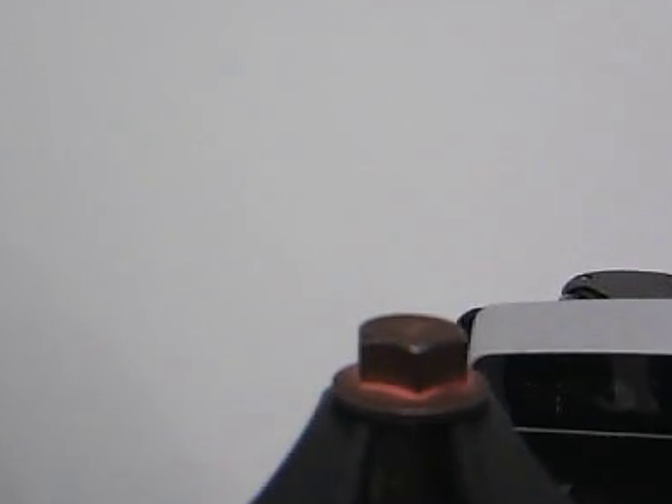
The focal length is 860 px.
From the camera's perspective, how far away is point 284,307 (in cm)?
80.9

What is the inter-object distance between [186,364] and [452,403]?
2.569 feet

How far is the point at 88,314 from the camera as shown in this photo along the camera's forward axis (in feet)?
2.91

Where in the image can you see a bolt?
[413, 356]

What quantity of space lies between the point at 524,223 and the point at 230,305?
0.29 metres

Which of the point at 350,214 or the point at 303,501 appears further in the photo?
the point at 350,214

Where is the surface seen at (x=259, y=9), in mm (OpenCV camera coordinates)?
(-65, -207, 733)

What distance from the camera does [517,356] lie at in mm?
195

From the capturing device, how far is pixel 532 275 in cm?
70.4

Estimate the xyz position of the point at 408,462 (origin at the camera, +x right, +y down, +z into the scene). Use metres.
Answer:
(0.009, 0.025, 0.102)

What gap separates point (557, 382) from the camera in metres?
0.20

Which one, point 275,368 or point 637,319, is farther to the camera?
point 275,368

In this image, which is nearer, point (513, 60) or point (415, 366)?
point (415, 366)

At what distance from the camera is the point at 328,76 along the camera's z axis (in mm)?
726

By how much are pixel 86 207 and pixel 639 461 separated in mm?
721

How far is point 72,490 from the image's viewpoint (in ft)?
3.18

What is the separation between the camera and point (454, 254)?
72.9 centimetres
